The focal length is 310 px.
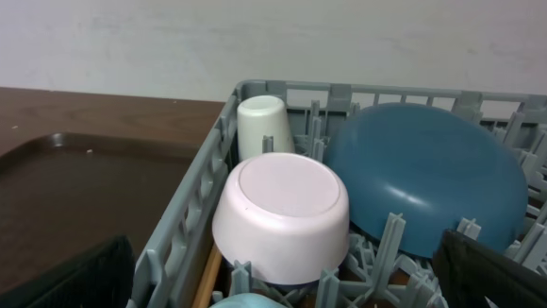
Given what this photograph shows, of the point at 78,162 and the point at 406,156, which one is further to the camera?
the point at 78,162

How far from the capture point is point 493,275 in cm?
7.0

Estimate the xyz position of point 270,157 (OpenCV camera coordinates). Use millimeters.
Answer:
(-3, 3, 272)

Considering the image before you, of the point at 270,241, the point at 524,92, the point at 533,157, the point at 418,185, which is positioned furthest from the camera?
the point at 524,92

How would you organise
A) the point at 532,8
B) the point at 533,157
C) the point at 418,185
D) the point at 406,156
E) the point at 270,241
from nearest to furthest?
1. the point at 270,241
2. the point at 418,185
3. the point at 406,156
4. the point at 533,157
5. the point at 532,8

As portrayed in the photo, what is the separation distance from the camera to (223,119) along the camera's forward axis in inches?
13.52

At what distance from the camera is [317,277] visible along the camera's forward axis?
0.227 m

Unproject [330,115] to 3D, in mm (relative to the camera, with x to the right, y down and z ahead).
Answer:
(86, -57, 456)

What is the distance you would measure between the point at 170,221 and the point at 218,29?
0.450 m

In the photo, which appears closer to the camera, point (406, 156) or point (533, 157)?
point (406, 156)

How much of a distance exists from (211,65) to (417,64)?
1.270ft

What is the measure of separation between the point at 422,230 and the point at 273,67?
1.398 ft

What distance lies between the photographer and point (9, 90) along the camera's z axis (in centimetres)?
66.5

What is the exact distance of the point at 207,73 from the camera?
609 millimetres

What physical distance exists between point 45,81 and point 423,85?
788 mm

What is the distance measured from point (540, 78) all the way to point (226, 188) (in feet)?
2.022

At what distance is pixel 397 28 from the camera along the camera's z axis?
520 millimetres

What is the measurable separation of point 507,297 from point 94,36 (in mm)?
721

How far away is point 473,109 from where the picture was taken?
42.1cm

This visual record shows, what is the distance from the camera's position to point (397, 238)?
233 mm

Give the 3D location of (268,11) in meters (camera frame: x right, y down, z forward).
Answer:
(-0.009, -0.251, 0.533)

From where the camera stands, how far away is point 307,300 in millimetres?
260

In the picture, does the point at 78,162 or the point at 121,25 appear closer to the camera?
the point at 78,162
